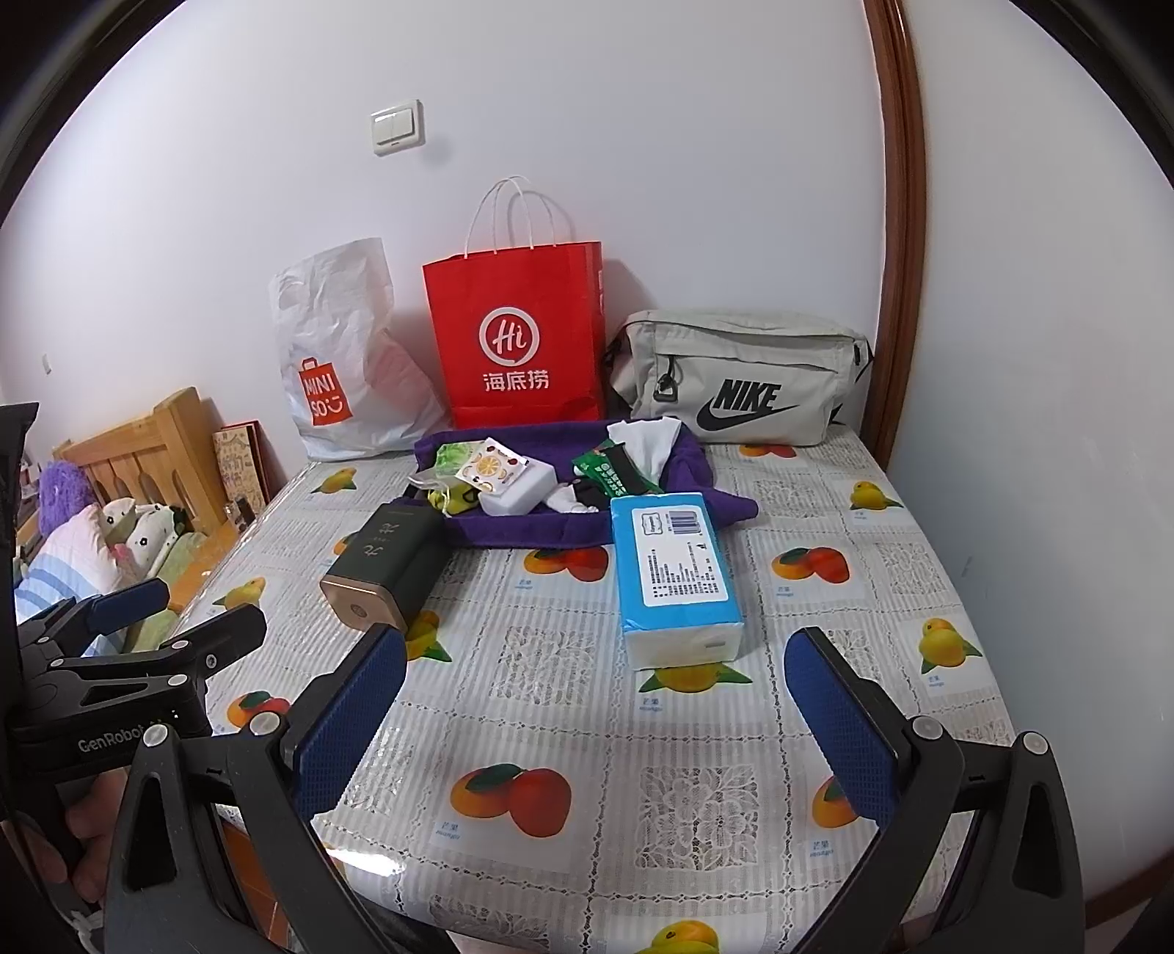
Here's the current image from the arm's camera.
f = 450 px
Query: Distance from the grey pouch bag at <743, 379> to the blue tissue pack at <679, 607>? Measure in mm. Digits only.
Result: 373
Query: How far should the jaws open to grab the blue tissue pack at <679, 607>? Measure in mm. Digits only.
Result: 88
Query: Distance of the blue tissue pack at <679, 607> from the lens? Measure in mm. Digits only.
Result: 320
